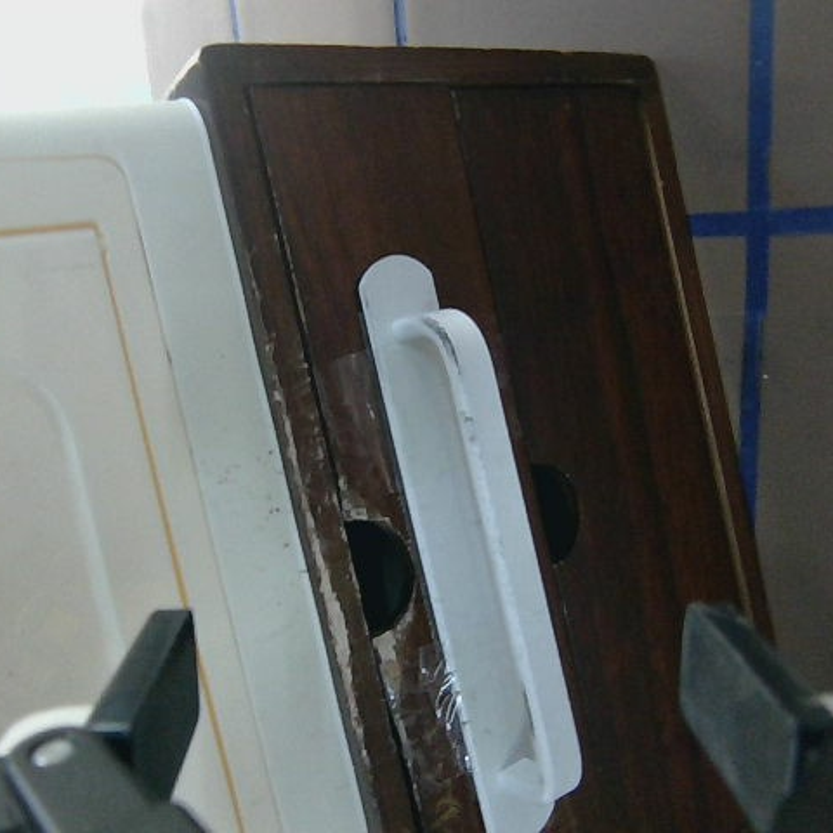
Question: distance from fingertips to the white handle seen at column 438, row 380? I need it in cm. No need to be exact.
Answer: Roughly 11 centimeters.

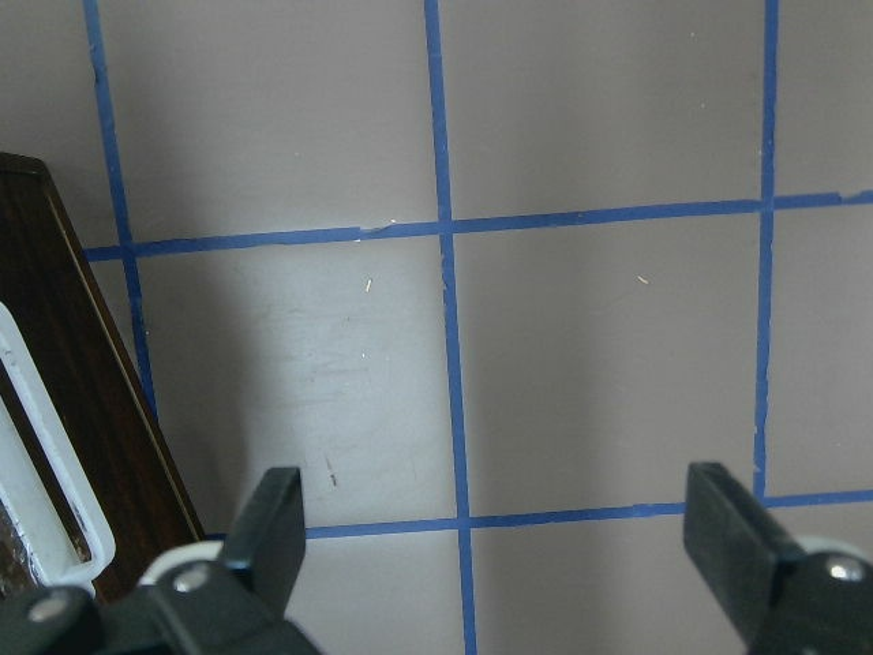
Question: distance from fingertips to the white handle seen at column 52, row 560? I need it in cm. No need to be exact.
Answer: Roughly 29 centimeters.

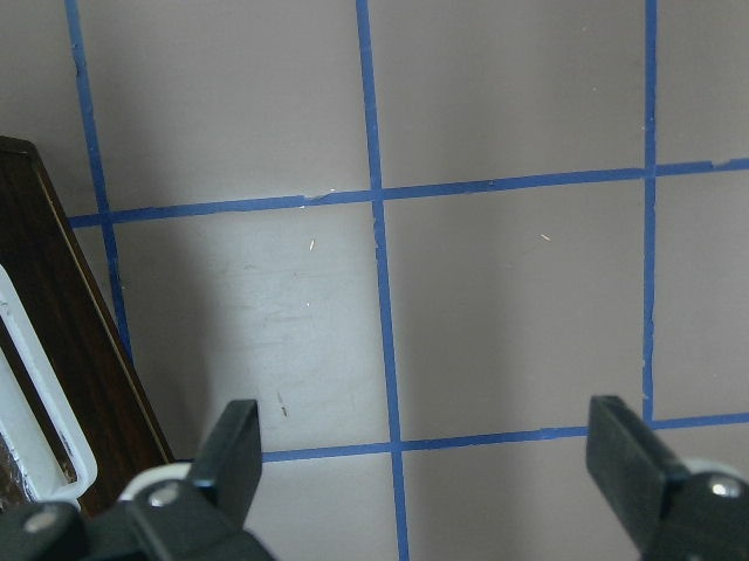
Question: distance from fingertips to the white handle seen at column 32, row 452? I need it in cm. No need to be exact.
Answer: Roughly 29 centimeters.

